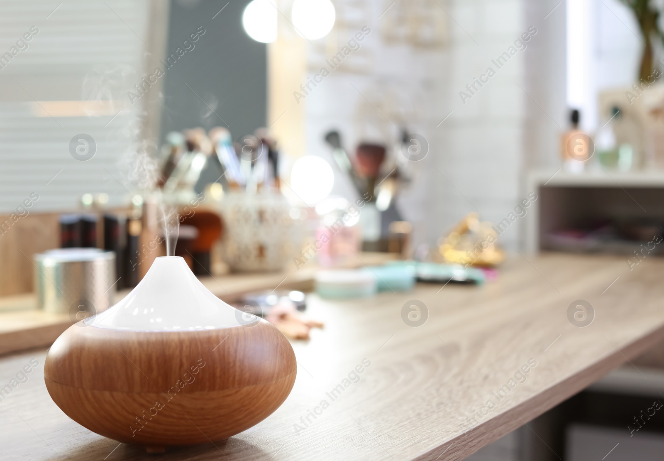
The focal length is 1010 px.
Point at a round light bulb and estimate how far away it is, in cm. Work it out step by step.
Pixel: (311, 179)
Endpoints: (308, 155), (315, 204)
Apparent size = sqrt((315 - 308)^2 + (204 - 155)^2) = 49 px
Real size ≈ 7.1 cm
Depth = focal length * real size / apparent size = 1010 * 7.1 / 49 = 146.3 cm
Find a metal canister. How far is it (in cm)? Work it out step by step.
Pixel: (75, 281)
Endpoints: (35, 282), (115, 279)
Apparent size = sqrt((115 - 35)^2 + (282 - 279)^2) = 80 px
Real size ≈ 7.1 cm
Depth = focal length * real size / apparent size = 1010 * 7.1 / 80 = 89.6 cm
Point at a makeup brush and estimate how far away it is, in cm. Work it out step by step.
Pixel: (344, 160)
Endpoints: (328, 131), (362, 193)
Apparent size = sqrt((362 - 328)^2 + (193 - 131)^2) = 71 px
Real size ≈ 9.7 cm
Depth = focal length * real size / apparent size = 1010 * 9.7 / 71 = 138.0 cm
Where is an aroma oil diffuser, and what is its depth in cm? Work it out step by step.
Pixel: (169, 364)
Endpoints: (44, 370), (295, 360)
Apparent size = sqrt((295 - 44)^2 + (370 - 360)^2) = 251 px
Real size ≈ 15.6 cm
Depth = focal length * real size / apparent size = 1010 * 15.6 / 251 = 62.8 cm
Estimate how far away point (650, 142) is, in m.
1.549
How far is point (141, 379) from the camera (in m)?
0.613
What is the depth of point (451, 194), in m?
1.806
